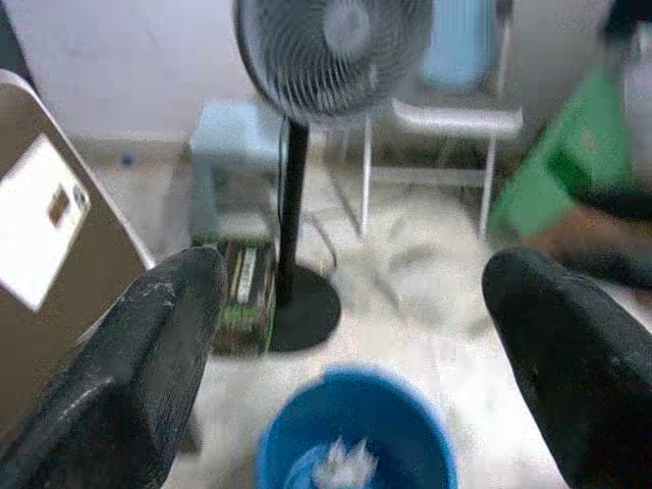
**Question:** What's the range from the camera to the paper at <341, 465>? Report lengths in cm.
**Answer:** Estimated at 75.8 cm.

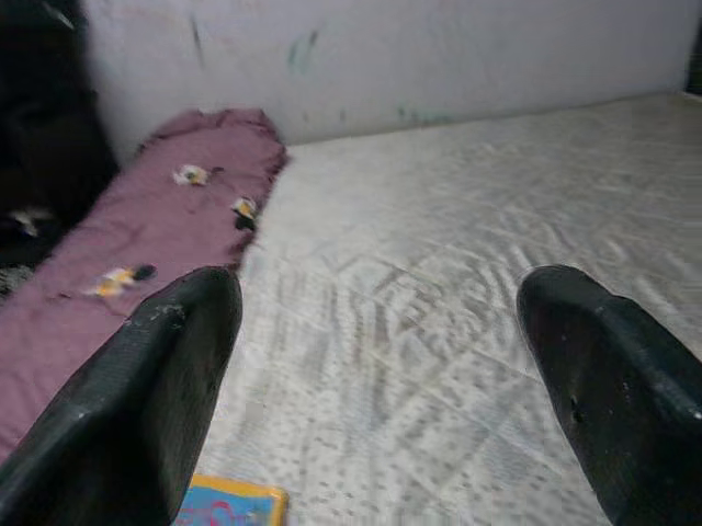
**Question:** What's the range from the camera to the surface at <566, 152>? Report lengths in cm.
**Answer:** Estimated at 105.6 cm.

